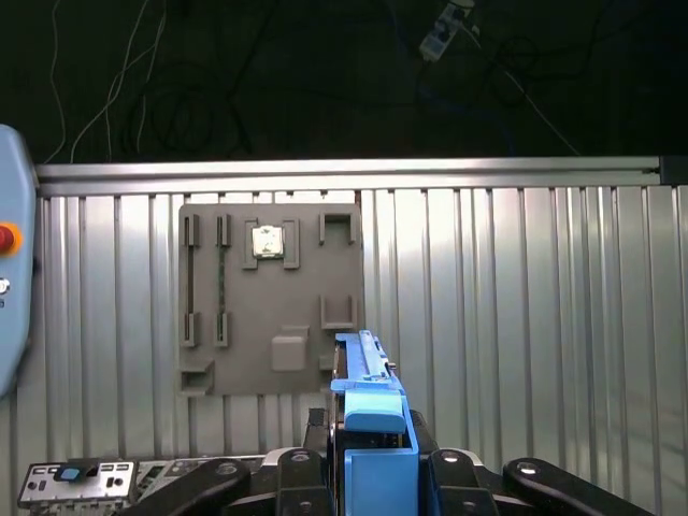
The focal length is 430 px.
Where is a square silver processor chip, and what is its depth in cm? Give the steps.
Location: (269, 242)
Edges: (268, 226), (268, 257)
Span in the image = 257 − 226 = 31 px
Real span ≈ 3.5 cm
Depth = focal length × real span ÷ span in the image = 430 × 3.5 ÷ 31 = 48.5 cm
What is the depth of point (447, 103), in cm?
135.4
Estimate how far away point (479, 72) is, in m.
1.36
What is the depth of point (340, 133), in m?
1.33
